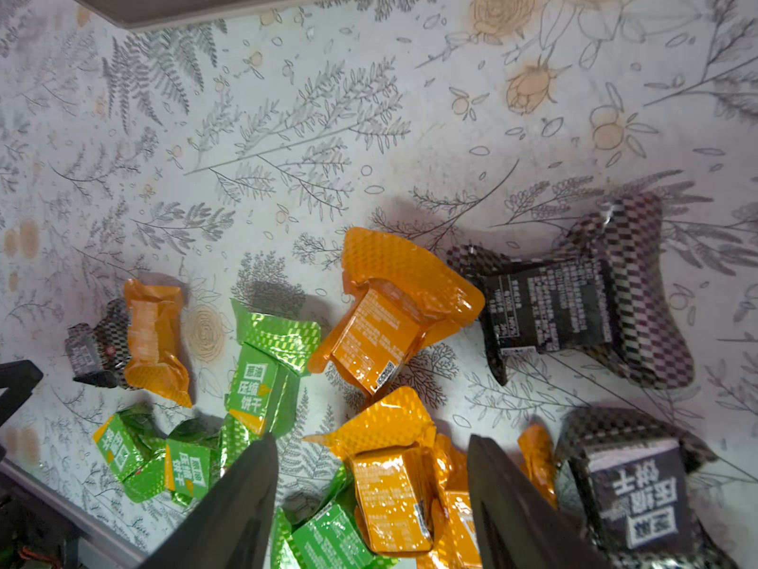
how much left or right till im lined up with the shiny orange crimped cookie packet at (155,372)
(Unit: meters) It's 0.156 m left.
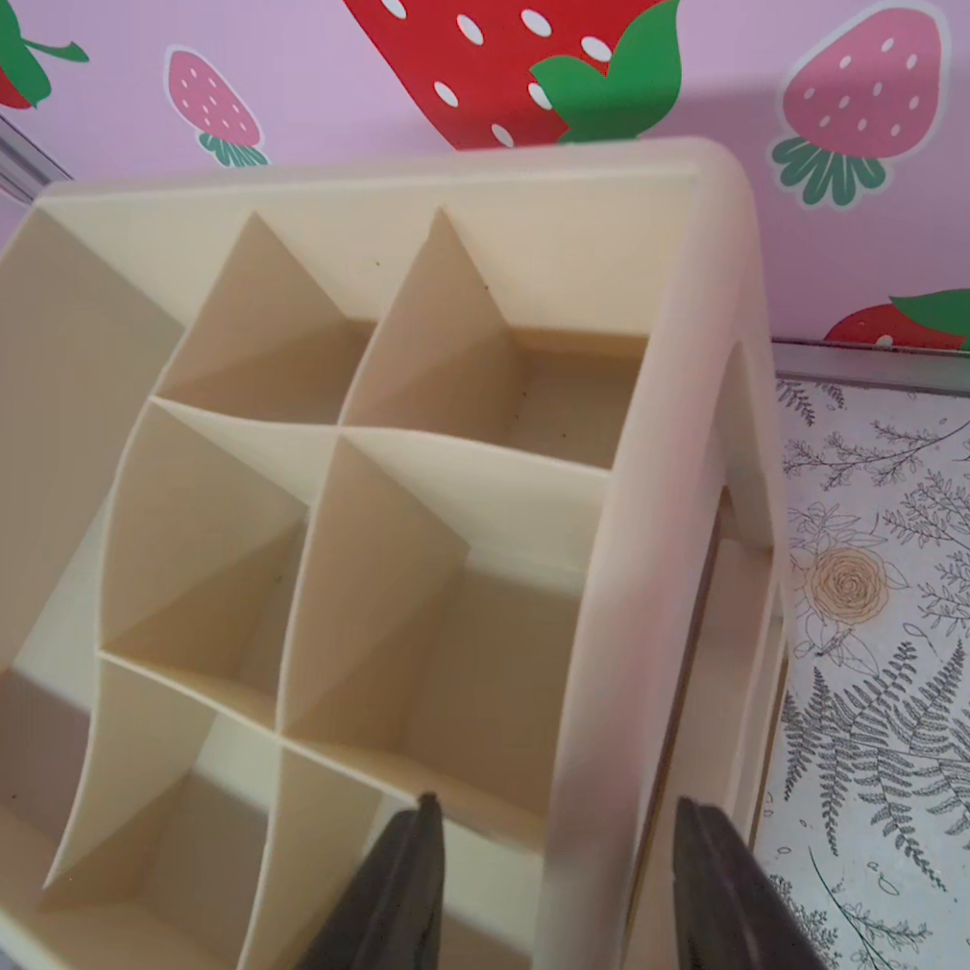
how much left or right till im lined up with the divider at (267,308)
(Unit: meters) It's 0.074 m left.
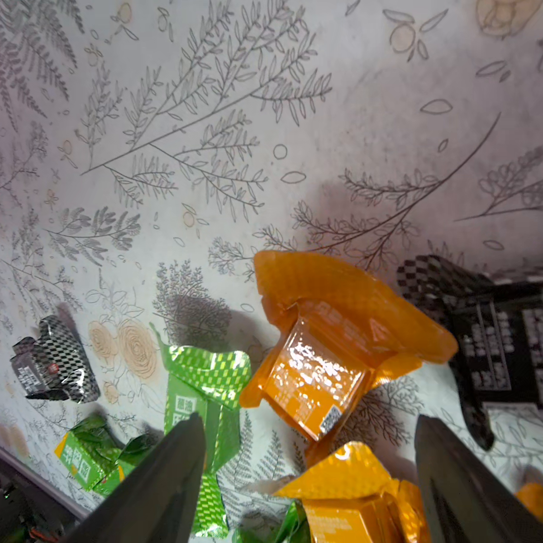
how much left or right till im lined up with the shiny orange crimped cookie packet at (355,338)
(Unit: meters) It's 0.018 m right.
